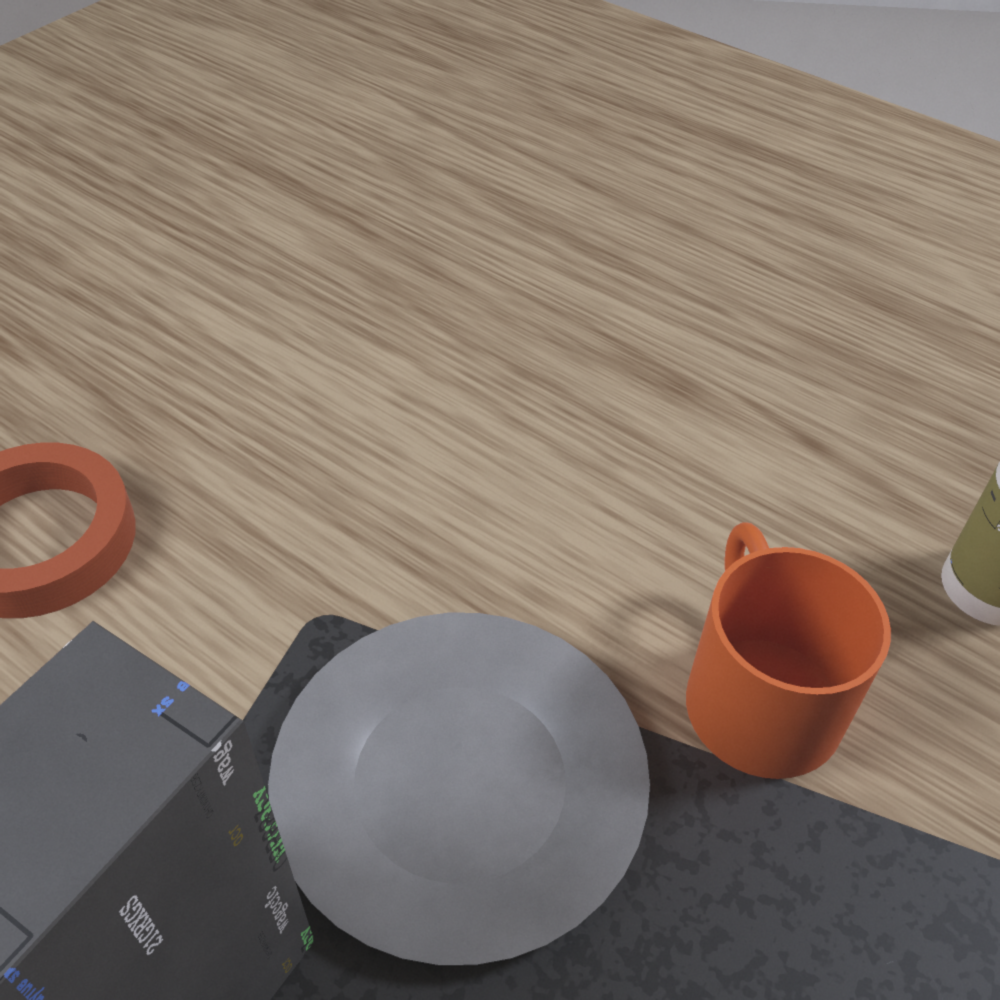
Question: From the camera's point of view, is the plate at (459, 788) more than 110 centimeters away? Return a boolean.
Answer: false

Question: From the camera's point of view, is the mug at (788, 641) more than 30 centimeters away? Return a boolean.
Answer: true

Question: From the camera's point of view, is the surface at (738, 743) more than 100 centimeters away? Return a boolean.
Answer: false

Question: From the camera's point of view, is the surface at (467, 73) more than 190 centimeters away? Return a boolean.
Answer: false

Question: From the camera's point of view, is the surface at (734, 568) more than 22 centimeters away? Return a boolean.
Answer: true

